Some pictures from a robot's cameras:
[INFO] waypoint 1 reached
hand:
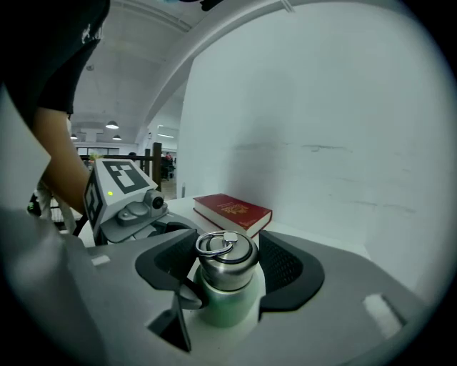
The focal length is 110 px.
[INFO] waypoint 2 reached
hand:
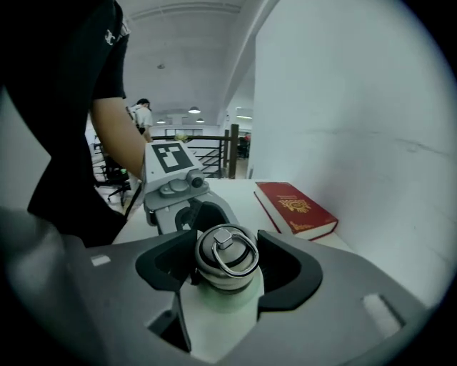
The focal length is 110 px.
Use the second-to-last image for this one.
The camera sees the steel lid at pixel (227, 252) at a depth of 2.9 inches.
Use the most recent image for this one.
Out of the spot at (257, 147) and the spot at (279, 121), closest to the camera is the spot at (279, 121).
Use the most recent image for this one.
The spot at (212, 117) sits 190.3 inches from the camera.
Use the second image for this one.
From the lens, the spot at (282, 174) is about 20.0 inches away.
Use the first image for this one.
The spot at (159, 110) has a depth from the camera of 76.8 inches.
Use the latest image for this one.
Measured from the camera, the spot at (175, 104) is 152.0 inches away.
